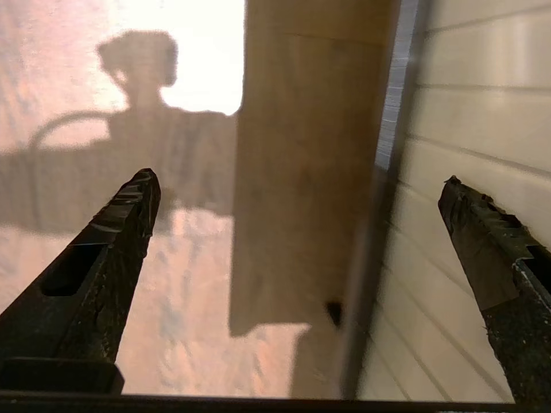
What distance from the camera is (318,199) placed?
1.487 ft

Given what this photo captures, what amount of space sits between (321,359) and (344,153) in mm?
304

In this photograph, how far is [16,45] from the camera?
0.354 metres

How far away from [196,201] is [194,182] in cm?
2.3

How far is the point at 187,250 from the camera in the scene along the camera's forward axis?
45.0 cm

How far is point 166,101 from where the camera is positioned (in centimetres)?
39.2

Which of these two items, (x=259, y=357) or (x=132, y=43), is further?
(x=259, y=357)

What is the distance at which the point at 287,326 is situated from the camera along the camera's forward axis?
1.682 feet

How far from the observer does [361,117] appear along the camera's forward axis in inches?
16.84

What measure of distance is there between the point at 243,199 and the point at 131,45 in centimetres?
20.0

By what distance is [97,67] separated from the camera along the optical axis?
1.218 feet

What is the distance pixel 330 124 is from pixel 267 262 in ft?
0.610

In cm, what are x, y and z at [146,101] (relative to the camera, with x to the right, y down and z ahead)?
(-13.6, -11.0, 38.9)

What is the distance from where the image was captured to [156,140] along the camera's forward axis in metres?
0.402

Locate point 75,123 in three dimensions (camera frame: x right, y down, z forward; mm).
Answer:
(-210, -87, 384)

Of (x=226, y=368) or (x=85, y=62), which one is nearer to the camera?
(x=85, y=62)

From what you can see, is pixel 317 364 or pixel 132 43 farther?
pixel 317 364
